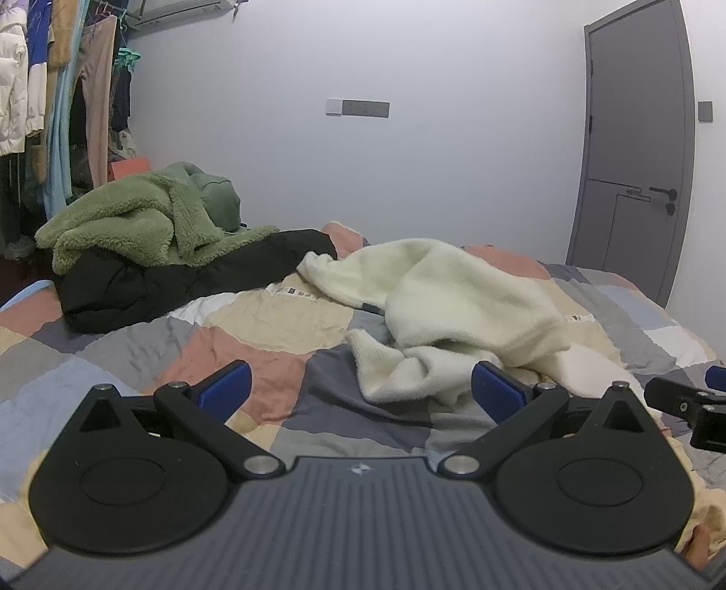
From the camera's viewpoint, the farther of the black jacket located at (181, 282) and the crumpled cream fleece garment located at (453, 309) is the black jacket.
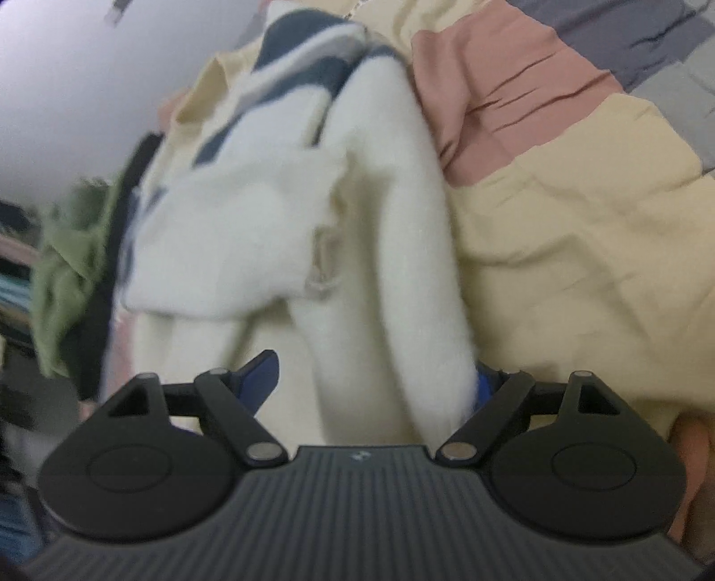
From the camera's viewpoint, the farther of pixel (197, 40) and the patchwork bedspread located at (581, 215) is pixel (197, 40).
